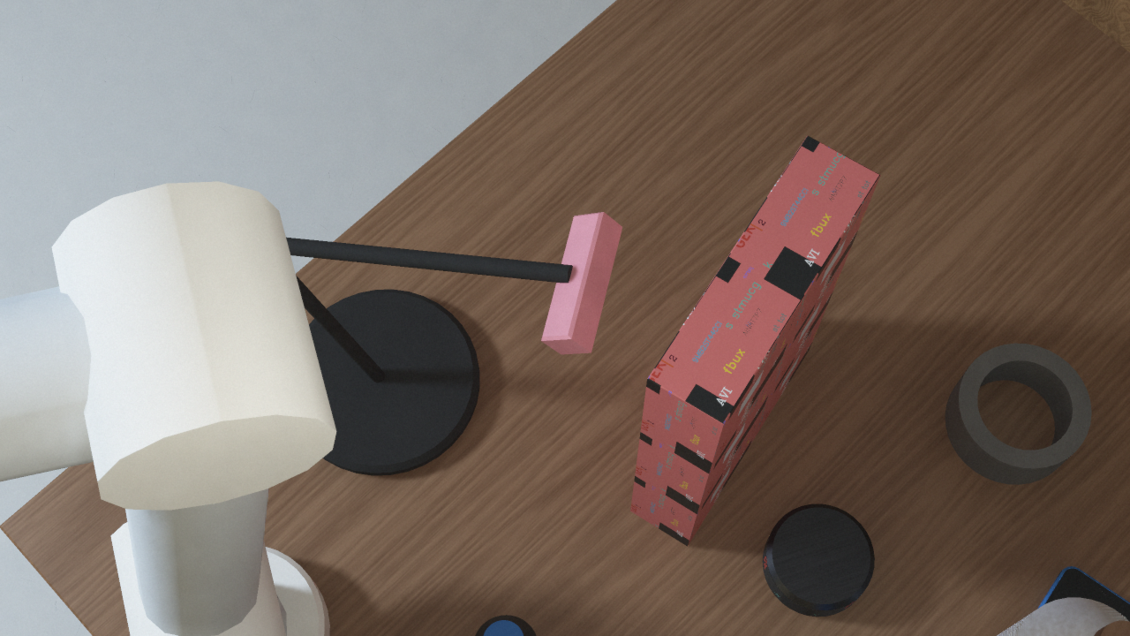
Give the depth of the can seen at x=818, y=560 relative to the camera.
1.16 m
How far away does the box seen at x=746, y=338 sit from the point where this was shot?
0.92 m
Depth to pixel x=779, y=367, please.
1.06 m
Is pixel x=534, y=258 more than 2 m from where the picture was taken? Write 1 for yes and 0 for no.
0
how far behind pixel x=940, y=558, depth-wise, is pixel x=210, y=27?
1.21 m
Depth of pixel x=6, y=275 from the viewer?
2.25 m
